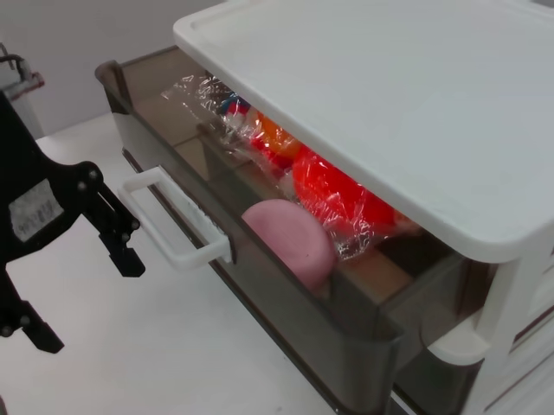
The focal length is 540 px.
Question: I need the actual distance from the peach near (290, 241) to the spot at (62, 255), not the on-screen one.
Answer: 41.9 cm

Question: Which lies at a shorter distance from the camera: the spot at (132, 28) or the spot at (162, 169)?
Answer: The spot at (162, 169)

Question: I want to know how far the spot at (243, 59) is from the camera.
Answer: 40.8 cm

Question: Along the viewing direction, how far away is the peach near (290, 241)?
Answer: 34.6 cm

